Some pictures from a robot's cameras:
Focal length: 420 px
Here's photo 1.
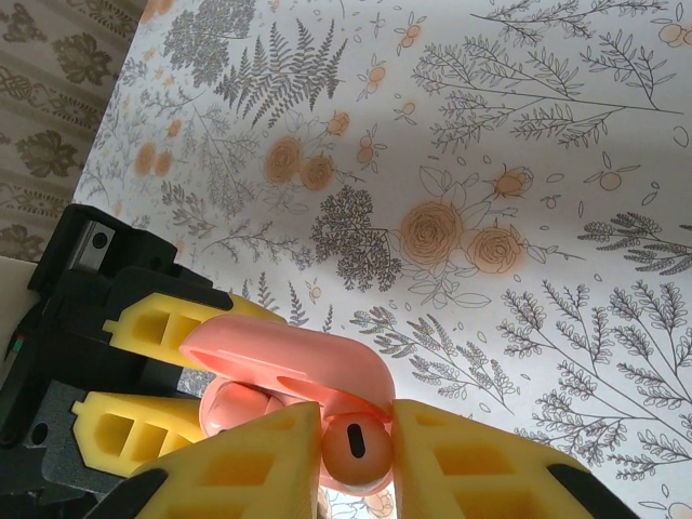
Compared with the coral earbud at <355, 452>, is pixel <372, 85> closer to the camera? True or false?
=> False.
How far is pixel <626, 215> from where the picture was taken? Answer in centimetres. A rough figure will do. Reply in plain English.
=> Roughly 20 centimetres.
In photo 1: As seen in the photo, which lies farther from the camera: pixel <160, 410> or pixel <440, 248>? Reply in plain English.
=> That would be pixel <440, 248>.
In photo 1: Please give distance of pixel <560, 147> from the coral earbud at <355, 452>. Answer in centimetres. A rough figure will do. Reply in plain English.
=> Roughly 21 centimetres.
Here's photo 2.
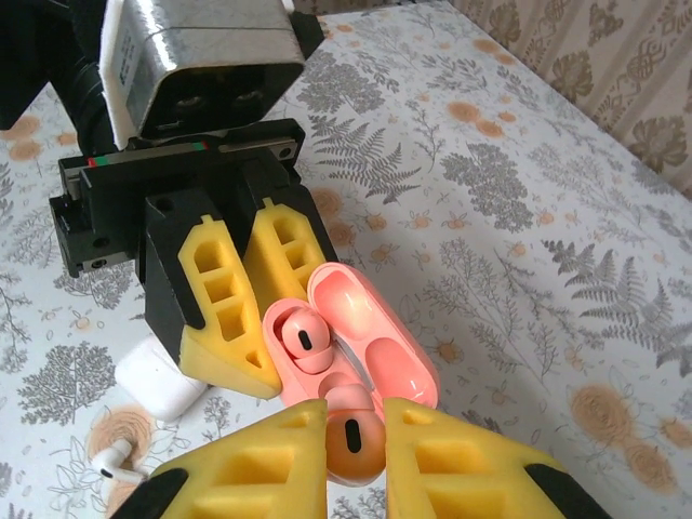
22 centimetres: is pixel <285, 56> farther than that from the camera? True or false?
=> False.
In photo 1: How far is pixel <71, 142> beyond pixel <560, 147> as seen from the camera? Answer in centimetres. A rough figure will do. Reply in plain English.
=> Pixel <71, 142> is farther by 38 centimetres.
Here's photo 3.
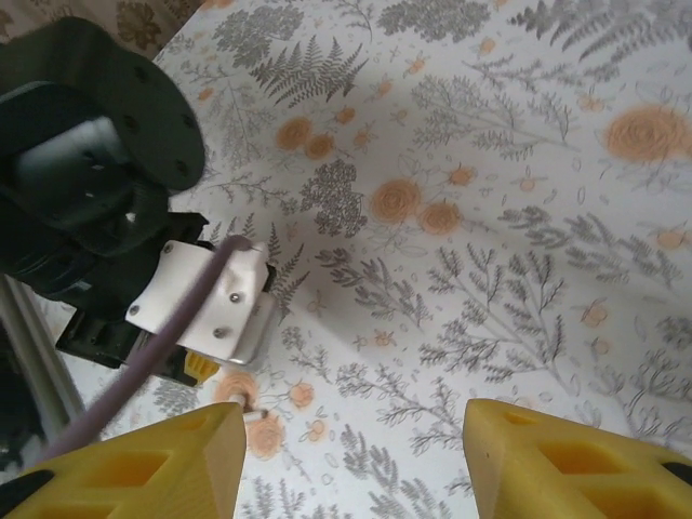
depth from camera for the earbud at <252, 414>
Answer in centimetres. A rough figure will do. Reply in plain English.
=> That's 30 centimetres.
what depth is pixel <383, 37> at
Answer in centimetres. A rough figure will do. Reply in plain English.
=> Somewhere near 43 centimetres.
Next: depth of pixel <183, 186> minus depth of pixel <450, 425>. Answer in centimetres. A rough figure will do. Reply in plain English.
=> My estimate is -9 centimetres.
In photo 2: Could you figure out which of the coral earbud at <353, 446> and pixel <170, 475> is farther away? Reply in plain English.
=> The coral earbud at <353, 446>, by depth.
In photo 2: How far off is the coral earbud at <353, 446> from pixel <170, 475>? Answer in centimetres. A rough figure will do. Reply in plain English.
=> Roughly 4 centimetres in a straight line.
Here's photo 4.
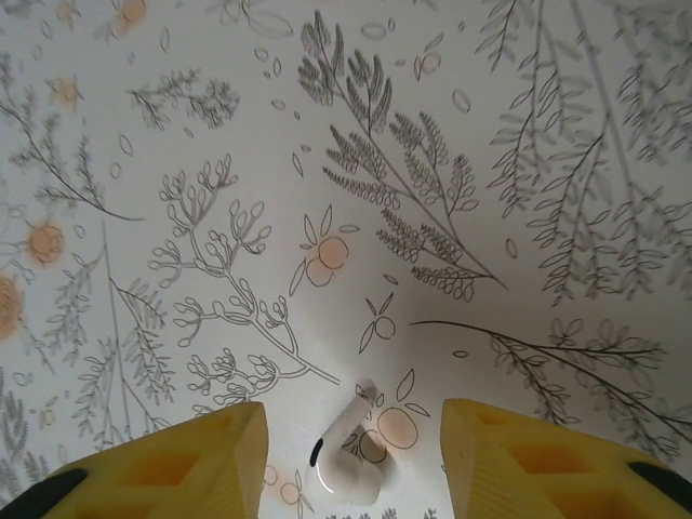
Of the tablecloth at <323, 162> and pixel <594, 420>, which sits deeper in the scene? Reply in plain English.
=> The tablecloth at <323, 162>.
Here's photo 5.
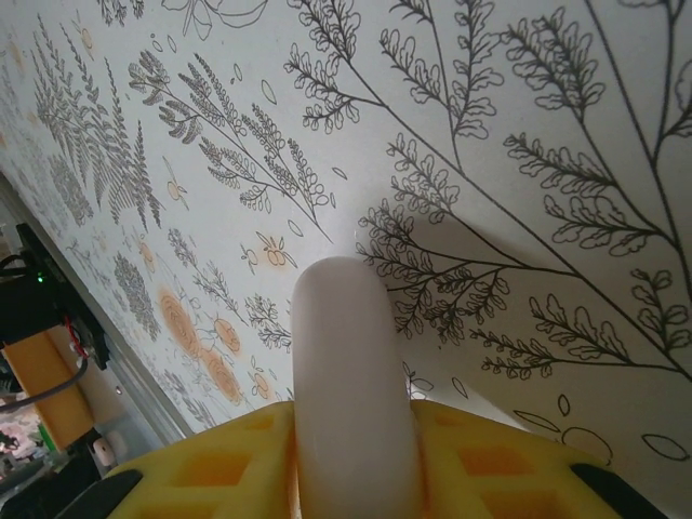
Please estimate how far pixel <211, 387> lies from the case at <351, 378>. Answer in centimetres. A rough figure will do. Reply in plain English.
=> Roughly 18 centimetres in a straight line.
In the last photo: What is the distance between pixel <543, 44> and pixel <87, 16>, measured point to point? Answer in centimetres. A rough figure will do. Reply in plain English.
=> About 18 centimetres.
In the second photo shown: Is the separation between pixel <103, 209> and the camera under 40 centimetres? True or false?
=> True.
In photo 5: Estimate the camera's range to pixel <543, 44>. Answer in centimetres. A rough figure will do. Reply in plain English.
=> Roughly 6 centimetres.
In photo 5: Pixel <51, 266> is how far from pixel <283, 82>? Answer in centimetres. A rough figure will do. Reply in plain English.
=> Roughly 43 centimetres.
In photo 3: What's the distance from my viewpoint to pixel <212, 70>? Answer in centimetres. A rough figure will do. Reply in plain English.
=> 54 centimetres or so.
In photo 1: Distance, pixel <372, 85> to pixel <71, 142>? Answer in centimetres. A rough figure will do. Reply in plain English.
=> Roughly 52 centimetres.
